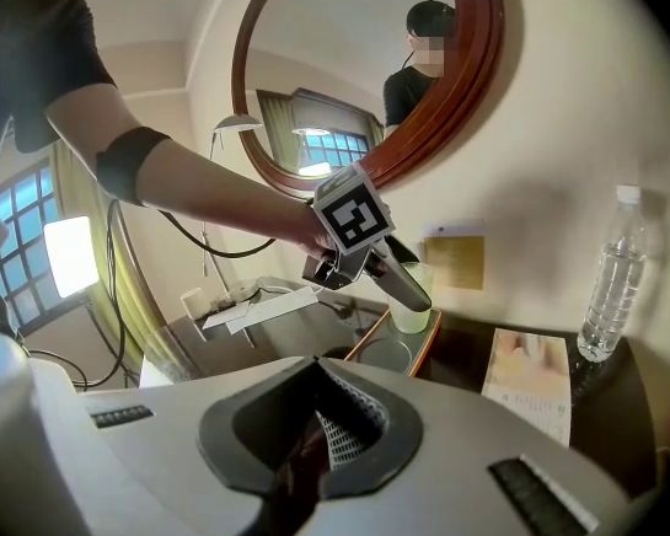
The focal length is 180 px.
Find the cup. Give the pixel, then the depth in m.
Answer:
[408,321], 0.283 m

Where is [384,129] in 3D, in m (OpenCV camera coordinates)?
(0.090, -0.237, 0.272)

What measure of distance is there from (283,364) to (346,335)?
0.28m

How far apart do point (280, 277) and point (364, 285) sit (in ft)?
1.43

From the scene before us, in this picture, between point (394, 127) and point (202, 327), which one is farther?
point (202, 327)

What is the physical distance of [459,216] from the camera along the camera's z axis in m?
0.27

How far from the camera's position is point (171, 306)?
946 millimetres

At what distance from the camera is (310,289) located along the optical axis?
58.6 cm

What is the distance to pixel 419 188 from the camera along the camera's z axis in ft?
0.96

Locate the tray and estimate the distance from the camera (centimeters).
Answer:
(394, 352), 26.5 centimeters

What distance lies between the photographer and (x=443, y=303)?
0.34 metres

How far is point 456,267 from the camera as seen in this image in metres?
0.30

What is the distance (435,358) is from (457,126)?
0.34m

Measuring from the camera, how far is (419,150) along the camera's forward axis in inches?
9.54

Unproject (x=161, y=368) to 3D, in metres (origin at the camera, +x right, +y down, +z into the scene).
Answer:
(-0.429, 0.260, 0.319)

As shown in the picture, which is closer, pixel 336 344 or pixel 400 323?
pixel 400 323

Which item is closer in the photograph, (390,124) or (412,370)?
(412,370)

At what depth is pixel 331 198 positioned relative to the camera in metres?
0.18

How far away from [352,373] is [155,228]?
1.40 metres
